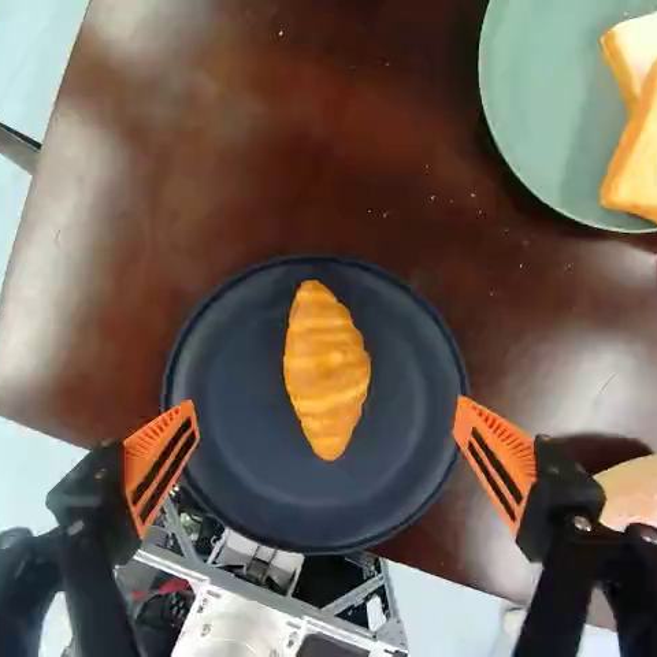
Operator: Do you know how wide the croissant is? [m]
Robot: 0.066
Operator: What is the maximum extent of the croissant? [m]
Robot: 0.135
Operator: What's the distance from my viewpoint to the dark round plate at (237, 472)? [m]
Robot: 0.291
Operator: Tell me the distance between the pale roll and the dark round plate at (237, 472). [m]
Robot: 0.331
Operator: distance from the croissant to the green plate at (545, 123)? [m]
Robot: 0.263
